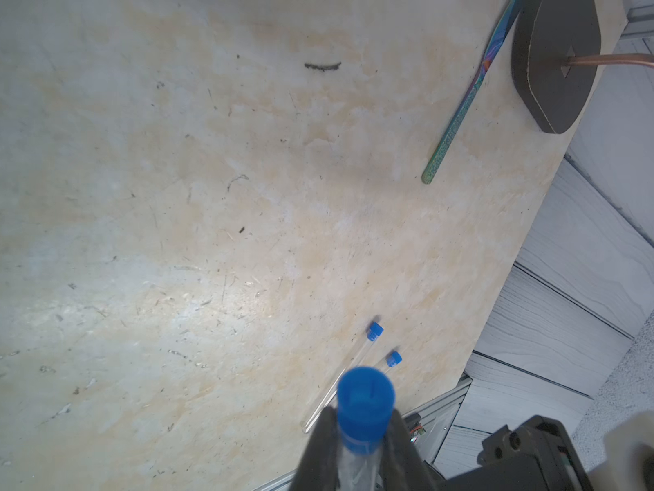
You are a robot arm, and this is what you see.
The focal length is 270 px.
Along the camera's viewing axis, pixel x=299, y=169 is 21.8cm out.
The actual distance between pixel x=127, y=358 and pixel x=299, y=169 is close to 17.6cm.
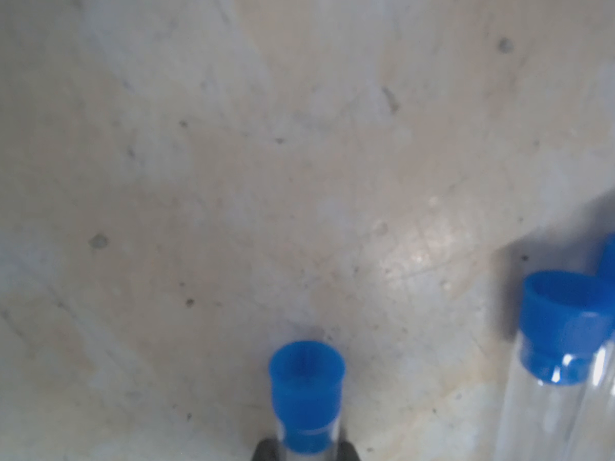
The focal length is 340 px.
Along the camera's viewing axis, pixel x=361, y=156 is 6.0cm out.
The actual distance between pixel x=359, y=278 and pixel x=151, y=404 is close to 5.3cm.
